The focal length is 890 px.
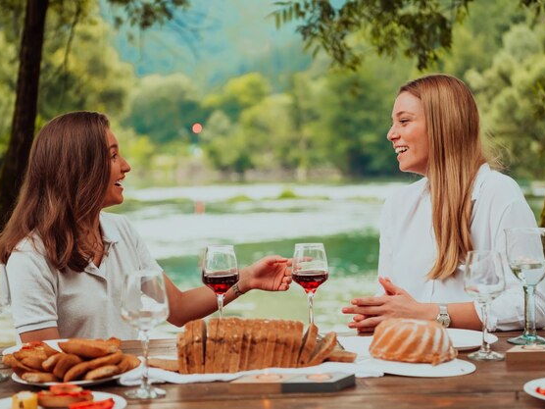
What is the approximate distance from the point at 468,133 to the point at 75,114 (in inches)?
52.4

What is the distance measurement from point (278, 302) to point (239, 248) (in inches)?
91.6

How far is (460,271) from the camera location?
2.94 meters

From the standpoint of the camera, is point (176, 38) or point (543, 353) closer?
point (543, 353)

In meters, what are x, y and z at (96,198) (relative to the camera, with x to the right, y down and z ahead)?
(-0.53, -0.02, 2.70)

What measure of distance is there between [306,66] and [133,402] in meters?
19.0

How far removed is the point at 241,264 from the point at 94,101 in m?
4.97

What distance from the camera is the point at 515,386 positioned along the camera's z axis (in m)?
1.86

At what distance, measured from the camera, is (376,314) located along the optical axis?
2560 mm

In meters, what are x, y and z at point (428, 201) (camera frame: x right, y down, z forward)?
(0.57, -0.01, 3.25)

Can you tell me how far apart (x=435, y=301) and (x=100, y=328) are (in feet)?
3.64

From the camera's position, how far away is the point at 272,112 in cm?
2052

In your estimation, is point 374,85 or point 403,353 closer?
point 403,353

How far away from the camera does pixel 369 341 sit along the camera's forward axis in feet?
7.46

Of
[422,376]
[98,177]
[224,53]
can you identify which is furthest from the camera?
[224,53]

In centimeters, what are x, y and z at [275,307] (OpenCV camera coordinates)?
(6, 194, 1681)

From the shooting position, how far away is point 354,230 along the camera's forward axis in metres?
19.7

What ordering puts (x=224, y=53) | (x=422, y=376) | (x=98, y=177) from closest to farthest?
(x=422, y=376), (x=98, y=177), (x=224, y=53)

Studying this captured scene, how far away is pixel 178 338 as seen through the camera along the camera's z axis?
79.8 inches

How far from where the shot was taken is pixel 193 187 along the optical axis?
65.7ft

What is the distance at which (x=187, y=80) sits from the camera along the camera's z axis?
19742 millimetres

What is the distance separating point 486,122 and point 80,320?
14.8 metres

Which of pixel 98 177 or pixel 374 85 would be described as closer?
pixel 98 177
